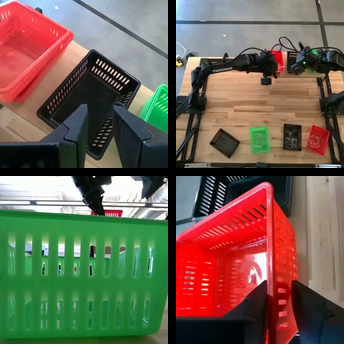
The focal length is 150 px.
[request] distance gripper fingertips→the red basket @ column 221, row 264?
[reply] Roughly 6.1 in.
